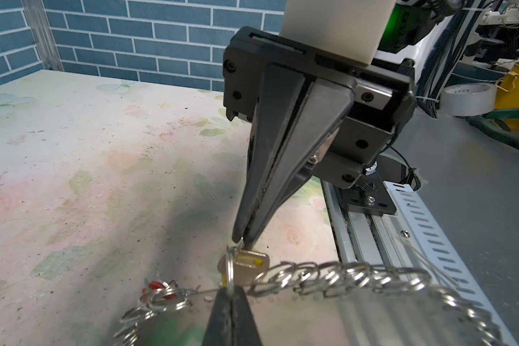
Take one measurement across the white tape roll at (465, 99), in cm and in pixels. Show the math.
True size ~ 7.4 cm
Opposite edges: (468, 83), (468, 115)
Apparent size = 115 - 83 = 32 px
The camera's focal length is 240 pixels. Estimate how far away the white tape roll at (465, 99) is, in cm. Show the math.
Depth = focal length * true size / apparent size = 240 * 7.4 / 32 = 55.5 cm
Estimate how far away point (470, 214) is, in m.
0.33
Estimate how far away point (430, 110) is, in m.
0.58
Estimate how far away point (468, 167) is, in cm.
41.4
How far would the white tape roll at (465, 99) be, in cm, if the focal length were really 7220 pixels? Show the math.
Depth = focal length * true size / apparent size = 7220 * 7.4 / 32 = 1669.6 cm
